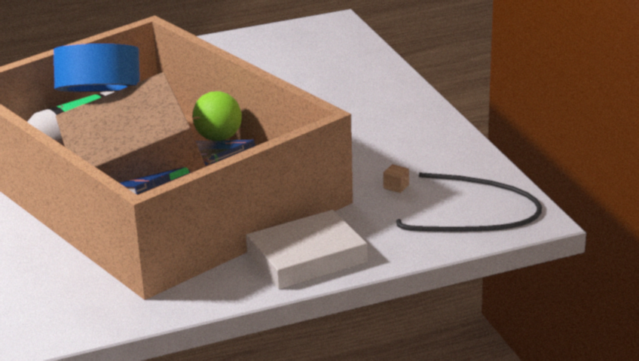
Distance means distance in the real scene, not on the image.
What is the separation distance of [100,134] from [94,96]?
172 mm

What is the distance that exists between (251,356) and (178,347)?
104.8 centimetres

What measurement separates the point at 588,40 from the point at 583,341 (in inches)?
20.06

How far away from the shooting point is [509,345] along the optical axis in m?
2.486

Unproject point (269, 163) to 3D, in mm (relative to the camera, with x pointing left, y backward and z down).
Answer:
(56, -1528, -19)

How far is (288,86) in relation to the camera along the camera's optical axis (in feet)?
5.425

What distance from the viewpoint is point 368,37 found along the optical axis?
2065 millimetres

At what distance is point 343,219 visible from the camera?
5.129 ft

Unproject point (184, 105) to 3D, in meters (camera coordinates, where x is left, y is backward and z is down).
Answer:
(0.181, -1.847, -0.101)

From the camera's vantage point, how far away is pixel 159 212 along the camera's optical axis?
4.748 ft

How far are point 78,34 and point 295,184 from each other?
91.15 inches

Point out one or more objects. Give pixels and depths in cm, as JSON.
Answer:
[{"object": "block", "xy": [395, 178], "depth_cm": 165.3}, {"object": "box", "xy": [307, 249], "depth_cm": 151.1}]

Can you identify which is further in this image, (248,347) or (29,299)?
(248,347)

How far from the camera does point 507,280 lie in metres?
2.435

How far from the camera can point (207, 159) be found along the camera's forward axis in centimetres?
162.0

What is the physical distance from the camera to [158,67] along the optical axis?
186.6cm

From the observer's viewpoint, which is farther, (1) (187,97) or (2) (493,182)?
(1) (187,97)
